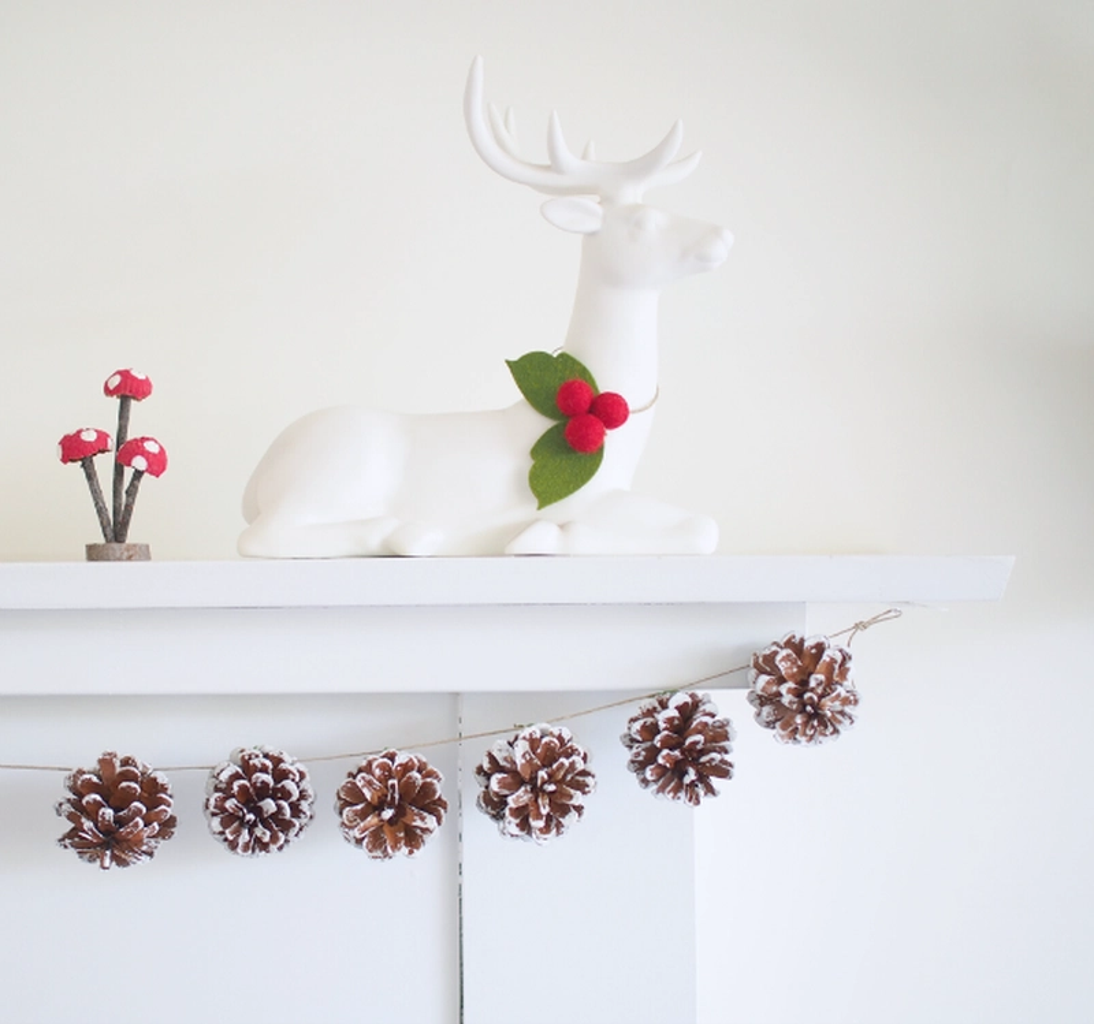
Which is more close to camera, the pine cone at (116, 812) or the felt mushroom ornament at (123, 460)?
I'd say the pine cone.

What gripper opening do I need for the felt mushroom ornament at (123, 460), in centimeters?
The felt mushroom ornament at (123, 460): about 5.2 centimeters.

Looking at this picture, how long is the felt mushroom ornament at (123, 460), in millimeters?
Looks like 96 millimeters.

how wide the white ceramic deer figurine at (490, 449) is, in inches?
About 9.2 inches.

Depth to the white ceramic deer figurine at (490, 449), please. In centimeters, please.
Somewhere near 74.0 centimeters.

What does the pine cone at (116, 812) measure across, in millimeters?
Roughly 53 millimeters.

